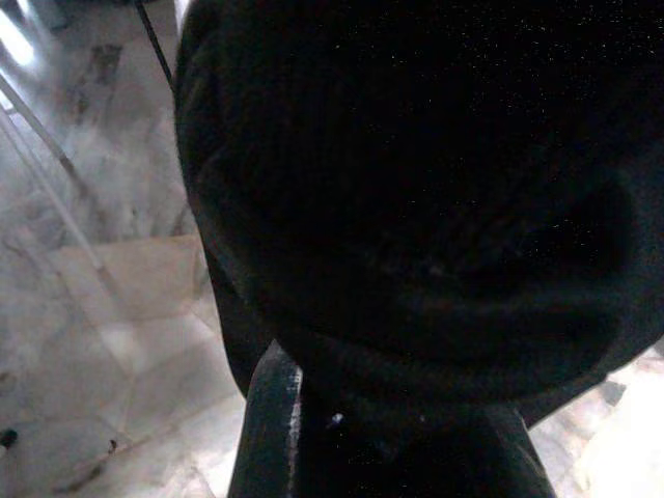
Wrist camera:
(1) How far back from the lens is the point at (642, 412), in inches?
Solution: 29.8 in, roughly.
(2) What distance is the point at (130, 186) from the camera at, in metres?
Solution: Its depth is about 1.024 m.
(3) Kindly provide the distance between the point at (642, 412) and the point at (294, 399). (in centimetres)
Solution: About 93.6 cm, straight-line.
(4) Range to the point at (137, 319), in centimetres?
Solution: Somewhere near 84.0 cm.
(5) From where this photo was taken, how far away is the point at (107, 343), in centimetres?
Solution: The depth is 81.4 cm.
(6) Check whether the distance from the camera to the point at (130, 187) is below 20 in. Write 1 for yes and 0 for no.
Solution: 0
